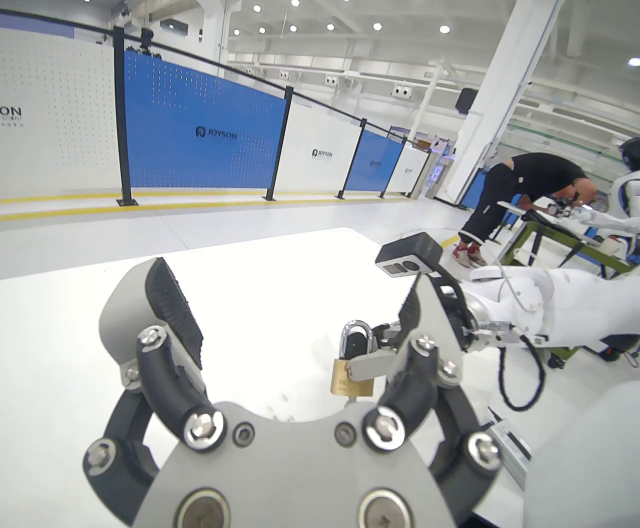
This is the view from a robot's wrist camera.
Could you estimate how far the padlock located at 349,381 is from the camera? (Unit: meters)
0.24 m
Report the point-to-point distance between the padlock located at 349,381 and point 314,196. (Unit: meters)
3.35 m
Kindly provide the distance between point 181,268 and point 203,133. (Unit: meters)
1.98 m
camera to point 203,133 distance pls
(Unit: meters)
1.99 m
